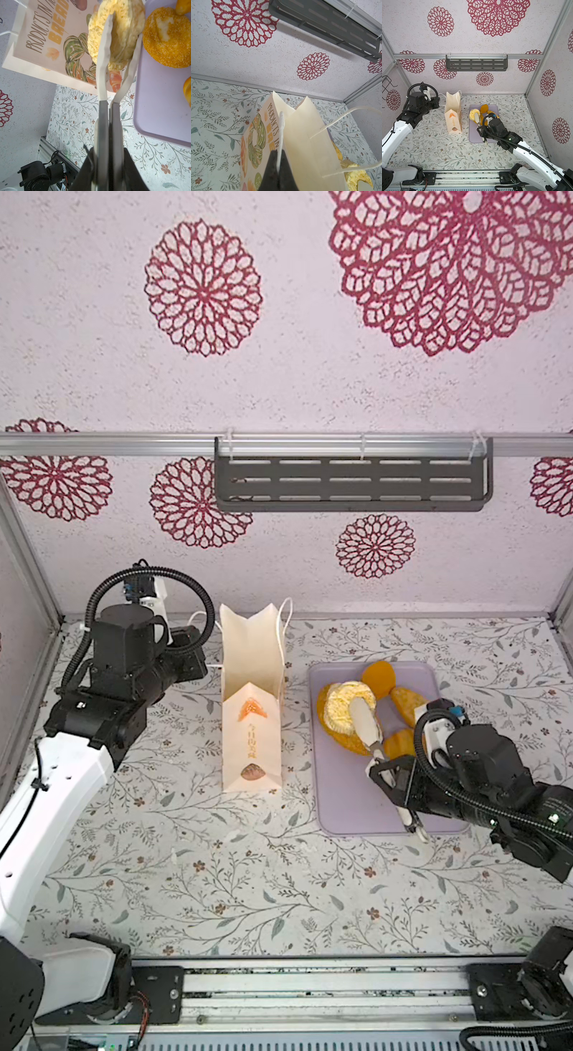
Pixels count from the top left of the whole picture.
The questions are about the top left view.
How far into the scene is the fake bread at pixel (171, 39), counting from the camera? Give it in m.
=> It's roughly 0.203 m from the lens.
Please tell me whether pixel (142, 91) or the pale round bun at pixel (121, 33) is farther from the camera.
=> Pixel (142, 91) sits farther back.
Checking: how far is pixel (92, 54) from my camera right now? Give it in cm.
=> 12.5 cm or so.
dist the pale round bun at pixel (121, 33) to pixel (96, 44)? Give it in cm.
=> Straight line: 2.8 cm.
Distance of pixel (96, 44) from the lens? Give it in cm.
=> Somewhere near 11.6 cm.
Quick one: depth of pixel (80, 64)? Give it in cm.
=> 23.3 cm.
